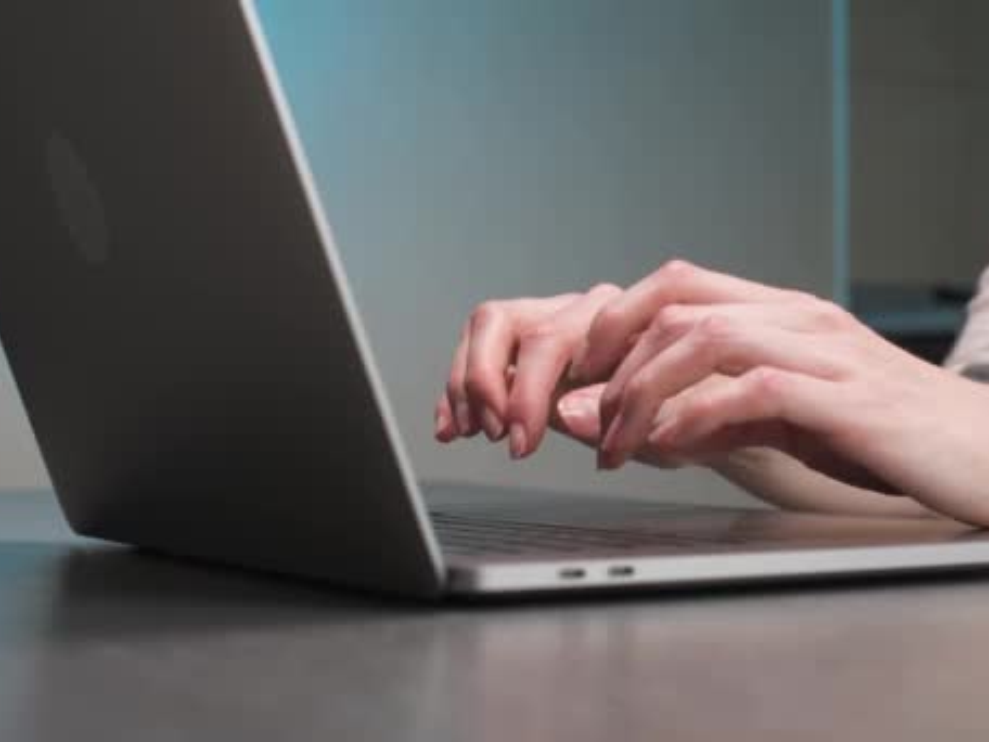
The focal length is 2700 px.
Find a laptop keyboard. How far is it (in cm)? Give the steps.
Location: (558, 539)
Endpoints: (434, 530), (747, 543)
Span in pixels = √((747 - 434)² + (543 - 530)²) = 313 px
Actual span ≈ 10.5 cm
Distance from the camera = focal length · actual span / span in pixels = 2700 · 10.5 / 313 = 90.6 cm
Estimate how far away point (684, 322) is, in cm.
95.5
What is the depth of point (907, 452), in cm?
92.2
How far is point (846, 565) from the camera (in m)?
0.837
